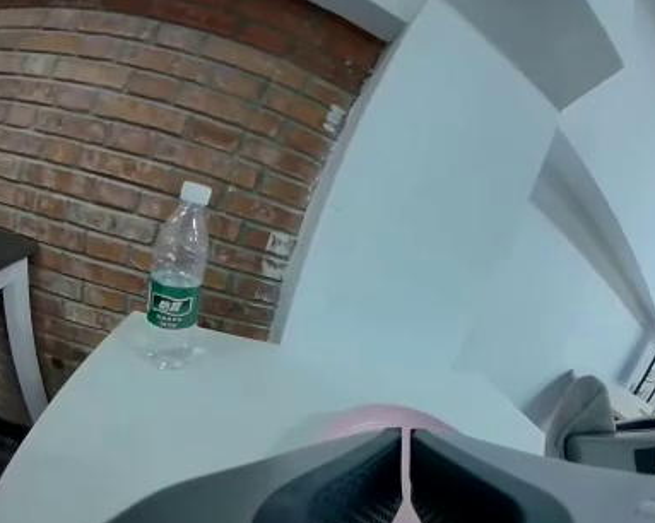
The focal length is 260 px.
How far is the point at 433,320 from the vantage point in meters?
0.511

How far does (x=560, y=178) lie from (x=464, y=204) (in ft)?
2.045

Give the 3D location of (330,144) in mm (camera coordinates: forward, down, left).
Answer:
(590, -267, 1)

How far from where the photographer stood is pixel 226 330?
645mm

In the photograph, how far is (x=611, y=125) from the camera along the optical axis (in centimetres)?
51.0

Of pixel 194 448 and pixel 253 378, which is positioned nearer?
pixel 194 448

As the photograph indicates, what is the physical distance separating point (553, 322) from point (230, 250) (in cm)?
135.5

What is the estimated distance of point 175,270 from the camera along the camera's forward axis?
0.292 metres

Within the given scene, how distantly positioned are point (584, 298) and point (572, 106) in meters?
1.044

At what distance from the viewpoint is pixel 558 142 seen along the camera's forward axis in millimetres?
532

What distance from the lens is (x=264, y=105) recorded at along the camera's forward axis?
0.546 metres

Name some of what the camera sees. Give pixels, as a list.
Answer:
- plate [370,424]

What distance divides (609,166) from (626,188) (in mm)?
221

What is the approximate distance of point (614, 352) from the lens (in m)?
1.245

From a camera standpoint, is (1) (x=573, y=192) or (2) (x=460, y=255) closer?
(2) (x=460, y=255)

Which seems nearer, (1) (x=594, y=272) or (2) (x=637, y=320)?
(1) (x=594, y=272)

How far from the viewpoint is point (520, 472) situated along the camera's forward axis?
0.148 feet

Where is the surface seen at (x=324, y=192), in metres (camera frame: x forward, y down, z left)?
(0.467, -0.122, 0.008)
